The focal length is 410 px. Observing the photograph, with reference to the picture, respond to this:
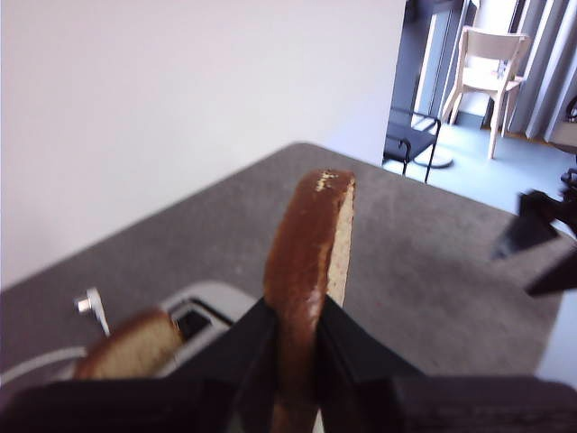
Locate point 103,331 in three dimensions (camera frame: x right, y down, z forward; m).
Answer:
(-0.312, 0.187, 0.671)

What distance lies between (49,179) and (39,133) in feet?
0.28

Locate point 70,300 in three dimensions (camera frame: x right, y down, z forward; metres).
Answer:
(-0.394, 0.147, 0.724)

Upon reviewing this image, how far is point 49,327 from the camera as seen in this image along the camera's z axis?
675mm

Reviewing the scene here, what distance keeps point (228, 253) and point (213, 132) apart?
0.34 metres

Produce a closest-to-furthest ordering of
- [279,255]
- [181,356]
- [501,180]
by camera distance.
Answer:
1. [279,255]
2. [181,356]
3. [501,180]

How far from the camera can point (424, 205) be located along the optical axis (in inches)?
39.58

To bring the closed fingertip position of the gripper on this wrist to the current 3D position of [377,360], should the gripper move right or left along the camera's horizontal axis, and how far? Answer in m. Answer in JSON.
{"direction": "right", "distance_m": 0.017}

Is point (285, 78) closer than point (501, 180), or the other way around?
point (285, 78)

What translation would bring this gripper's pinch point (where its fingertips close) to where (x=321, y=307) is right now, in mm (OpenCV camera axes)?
(7, -3, -25)

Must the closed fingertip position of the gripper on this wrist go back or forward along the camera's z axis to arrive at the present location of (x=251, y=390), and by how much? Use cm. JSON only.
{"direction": "back", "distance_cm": 4.5}

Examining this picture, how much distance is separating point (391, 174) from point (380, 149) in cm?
81.1

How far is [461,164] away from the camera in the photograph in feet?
9.84

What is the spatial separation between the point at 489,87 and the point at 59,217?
10.350 feet

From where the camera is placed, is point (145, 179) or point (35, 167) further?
point (145, 179)

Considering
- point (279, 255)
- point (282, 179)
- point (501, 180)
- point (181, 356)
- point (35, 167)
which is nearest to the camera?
point (279, 255)

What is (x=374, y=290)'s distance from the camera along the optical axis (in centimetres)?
76.1

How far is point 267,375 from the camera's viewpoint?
0.10m

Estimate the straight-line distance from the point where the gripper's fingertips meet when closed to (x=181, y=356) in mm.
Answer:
333

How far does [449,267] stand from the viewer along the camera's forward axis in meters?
0.82

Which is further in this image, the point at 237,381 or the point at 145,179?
the point at 145,179

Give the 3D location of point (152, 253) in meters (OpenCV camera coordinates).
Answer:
(-0.290, 0.073, 0.836)

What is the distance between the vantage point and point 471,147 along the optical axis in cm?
326.2

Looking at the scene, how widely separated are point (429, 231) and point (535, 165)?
8.432 feet

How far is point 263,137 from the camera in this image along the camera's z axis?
1.18m

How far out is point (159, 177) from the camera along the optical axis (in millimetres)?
932

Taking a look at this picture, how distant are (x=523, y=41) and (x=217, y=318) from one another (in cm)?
299.5
